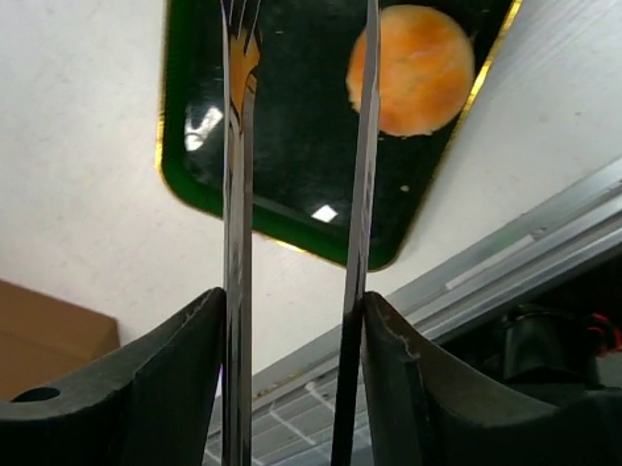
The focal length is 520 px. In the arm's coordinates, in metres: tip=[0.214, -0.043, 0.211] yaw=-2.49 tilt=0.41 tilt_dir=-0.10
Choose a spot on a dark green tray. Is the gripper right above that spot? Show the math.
Dark green tray: at (311, 16)
Going straight down, the gripper lands at: (394, 113)
Error right in the picture ≈ -0.059 m
Error up in the picture ≈ 0.038 m
Picture right, in the arm's axes = (cos(yaw), sin(yaw)) = (cos(-2.49), sin(-2.49)) = (-0.795, -0.606)
Picture up, in the arm's axes = (-sin(yaw), cos(yaw)) = (0.606, -0.795)
Move = error right · picture right + error up · picture up = -0.059 · (-0.795, -0.606) + 0.038 · (0.606, -0.795) = (0.070, 0.006) m
New position = tip + move = (0.214, -0.043) + (0.070, 0.006) = (0.284, -0.037) m
Distance to move = √(0.070² + 0.006²) = 0.070 m
Lined up (within 0.02 m)? 0.070 ≥ 0.02, so no
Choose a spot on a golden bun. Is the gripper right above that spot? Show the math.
Golden bun: at (426, 69)
Going straight down, the gripper lands at: (394, 113)
Error right in the picture ≈ 0.014 m
Error up in the picture ≈ 0.025 m
Picture right, in the arm's axes = (cos(yaw), sin(yaw)) = (cos(-2.49), sin(-2.49)) = (-0.795, -0.606)
Picture up, in the arm's axes = (-sin(yaw), cos(yaw)) = (0.606, -0.795)
Move = error right · picture right + error up · picture up = 0.014 · (-0.795, -0.606) + 0.025 · (0.606, -0.795) = (0.004, -0.028) m
New position = tip + move = (0.214, -0.043) + (0.004, -0.028) = (0.218, -0.071) m
Distance to move = √(0.004² + (-0.028)²) = 0.028 m
Lined up (within 0.02 m)? 0.028 ≥ 0.02, so no
